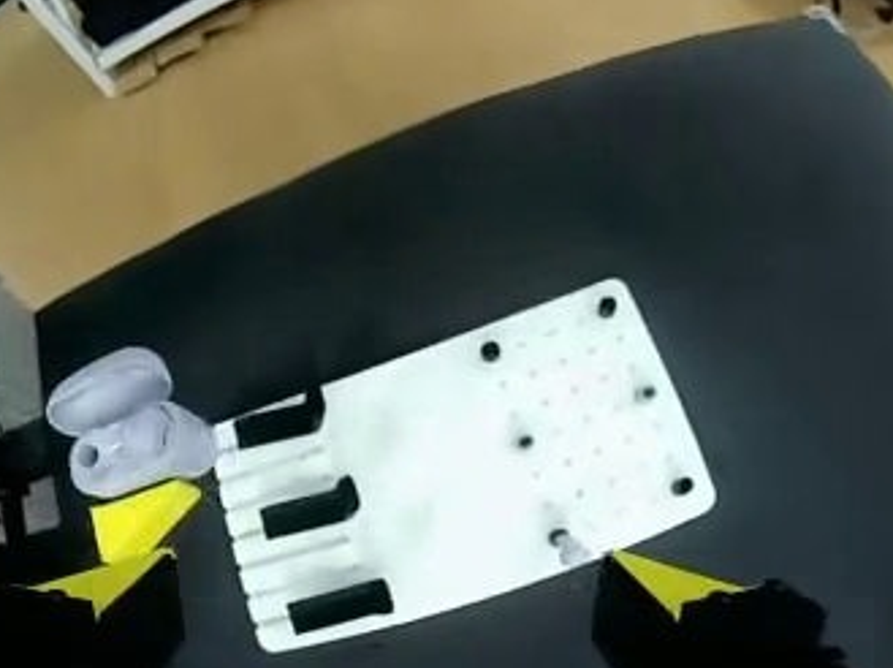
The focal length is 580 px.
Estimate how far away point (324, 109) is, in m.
1.43
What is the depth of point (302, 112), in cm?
144.4
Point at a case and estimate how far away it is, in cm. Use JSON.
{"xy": [128, 422], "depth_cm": 17.7}
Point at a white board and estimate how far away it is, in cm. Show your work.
Location: (508, 422)
Opposite edges: (408, 355), (498, 594)
Apparent size = sqrt((498 - 408)^2 + (594 - 355)^2) = 255 px
True size ≈ 16.0 cm
Depth = focal length * true size / apparent size = 580 * 16.0 / 255 = 36.4 cm
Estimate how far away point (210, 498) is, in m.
0.38
